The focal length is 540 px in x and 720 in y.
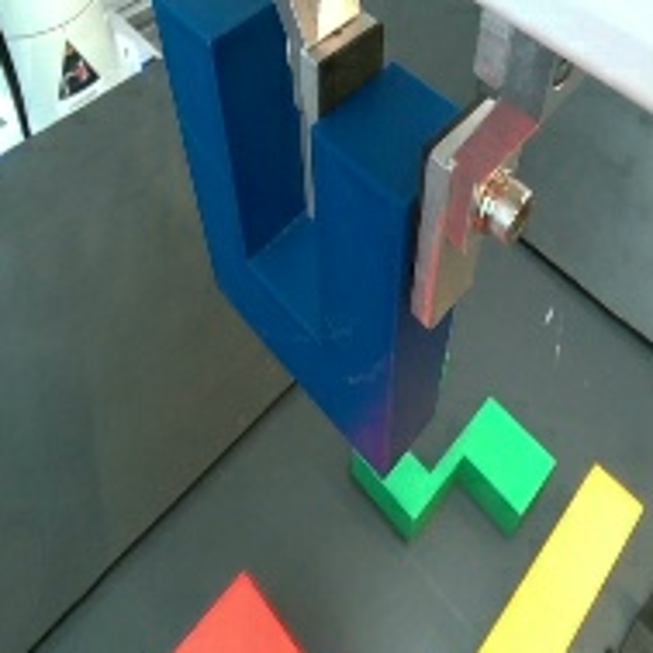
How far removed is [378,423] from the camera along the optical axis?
19.0cm

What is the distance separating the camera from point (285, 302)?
0.683 ft

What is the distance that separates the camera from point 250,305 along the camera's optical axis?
234 millimetres

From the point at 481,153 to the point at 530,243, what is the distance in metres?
0.44

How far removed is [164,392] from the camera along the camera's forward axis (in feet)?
1.28

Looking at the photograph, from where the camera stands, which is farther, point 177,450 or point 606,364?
point 606,364

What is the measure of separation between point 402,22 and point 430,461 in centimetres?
32.1

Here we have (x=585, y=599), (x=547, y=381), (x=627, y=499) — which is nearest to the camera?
(x=585, y=599)

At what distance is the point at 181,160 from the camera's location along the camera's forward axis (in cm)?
39.6

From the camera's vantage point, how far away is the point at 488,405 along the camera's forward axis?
0.40m

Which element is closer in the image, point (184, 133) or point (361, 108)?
point (361, 108)

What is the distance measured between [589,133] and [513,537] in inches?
11.21

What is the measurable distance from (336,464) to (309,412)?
4.2 centimetres

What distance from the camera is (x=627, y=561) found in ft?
1.22

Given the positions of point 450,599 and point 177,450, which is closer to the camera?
point 450,599

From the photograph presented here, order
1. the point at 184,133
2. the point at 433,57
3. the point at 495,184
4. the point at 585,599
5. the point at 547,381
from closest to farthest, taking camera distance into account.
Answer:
the point at 495,184, the point at 184,133, the point at 585,599, the point at 547,381, the point at 433,57

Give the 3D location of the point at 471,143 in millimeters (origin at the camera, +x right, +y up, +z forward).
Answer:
(31, 30, 116)

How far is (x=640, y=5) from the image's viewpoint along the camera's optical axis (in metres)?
0.06

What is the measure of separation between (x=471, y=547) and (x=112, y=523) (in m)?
0.25

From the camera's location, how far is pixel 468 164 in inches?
4.51

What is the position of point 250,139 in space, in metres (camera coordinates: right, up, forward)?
(-0.026, 0.048, 0.189)

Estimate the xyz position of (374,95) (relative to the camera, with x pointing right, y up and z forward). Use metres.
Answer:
(0.013, 0.047, 0.146)

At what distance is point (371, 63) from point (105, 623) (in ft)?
1.11
